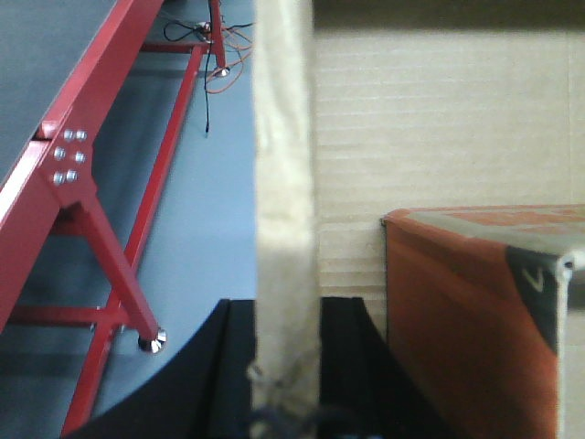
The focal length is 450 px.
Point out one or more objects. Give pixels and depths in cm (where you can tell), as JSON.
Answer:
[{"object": "rust-orange panel", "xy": [456, 319], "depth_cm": 16.4}, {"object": "orange cable", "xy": [219, 91]}]

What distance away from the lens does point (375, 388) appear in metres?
0.078

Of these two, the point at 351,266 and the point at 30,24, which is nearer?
the point at 351,266

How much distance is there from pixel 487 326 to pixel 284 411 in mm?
90

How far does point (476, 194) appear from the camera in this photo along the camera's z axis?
9.89 inches

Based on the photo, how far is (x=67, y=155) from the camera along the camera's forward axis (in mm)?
735

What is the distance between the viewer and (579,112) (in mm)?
235

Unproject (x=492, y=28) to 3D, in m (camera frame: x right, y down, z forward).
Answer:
(0.118, -0.096, 0.256)

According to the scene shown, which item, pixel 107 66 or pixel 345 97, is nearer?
pixel 345 97

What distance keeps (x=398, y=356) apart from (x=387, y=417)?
0.175 meters

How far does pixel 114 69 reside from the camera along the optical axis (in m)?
0.878

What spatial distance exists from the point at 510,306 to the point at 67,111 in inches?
28.72

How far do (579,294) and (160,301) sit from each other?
0.963m

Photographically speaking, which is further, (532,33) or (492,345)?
(532,33)

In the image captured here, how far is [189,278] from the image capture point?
107.1 cm

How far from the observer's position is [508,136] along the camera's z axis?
0.254 m

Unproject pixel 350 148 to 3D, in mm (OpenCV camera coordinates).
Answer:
(39, -29, 254)

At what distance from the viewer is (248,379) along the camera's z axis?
0.276 feet
